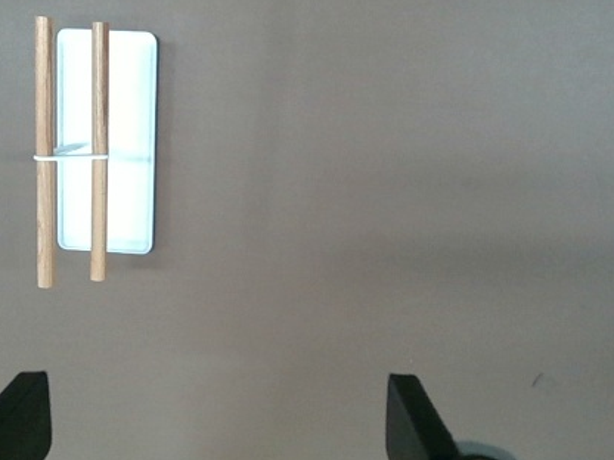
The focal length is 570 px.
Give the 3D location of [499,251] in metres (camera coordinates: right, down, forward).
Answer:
(0.209, 0.022, 0.650)

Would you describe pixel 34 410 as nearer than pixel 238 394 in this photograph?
Yes

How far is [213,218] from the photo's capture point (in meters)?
0.62

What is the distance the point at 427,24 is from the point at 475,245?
24.4cm

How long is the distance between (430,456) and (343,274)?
20.77 inches

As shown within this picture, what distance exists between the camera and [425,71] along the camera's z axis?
0.60 m

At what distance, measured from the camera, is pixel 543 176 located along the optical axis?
634mm

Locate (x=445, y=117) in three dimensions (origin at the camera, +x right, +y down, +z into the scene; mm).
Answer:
(145, -120, 615)

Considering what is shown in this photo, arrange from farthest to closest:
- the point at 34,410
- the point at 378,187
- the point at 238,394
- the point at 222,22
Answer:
1. the point at 238,394
2. the point at 378,187
3. the point at 222,22
4. the point at 34,410

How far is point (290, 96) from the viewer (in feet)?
1.97

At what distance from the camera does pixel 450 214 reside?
0.64 metres

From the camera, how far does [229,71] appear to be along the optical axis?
591 mm

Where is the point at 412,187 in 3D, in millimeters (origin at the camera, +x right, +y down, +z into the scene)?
(113, -46, 630)

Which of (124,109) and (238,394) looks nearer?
(124,109)

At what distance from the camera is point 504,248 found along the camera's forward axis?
650 mm

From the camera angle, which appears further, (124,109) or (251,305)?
(251,305)

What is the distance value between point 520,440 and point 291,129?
0.45 metres

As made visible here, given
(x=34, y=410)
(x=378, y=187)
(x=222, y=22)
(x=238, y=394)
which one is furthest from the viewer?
(x=238, y=394)

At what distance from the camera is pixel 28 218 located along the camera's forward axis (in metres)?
0.61

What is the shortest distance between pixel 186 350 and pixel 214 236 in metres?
0.14

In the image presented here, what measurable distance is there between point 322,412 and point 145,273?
26.1 cm

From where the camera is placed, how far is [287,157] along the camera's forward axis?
2.017 feet

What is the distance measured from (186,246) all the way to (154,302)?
0.08 metres
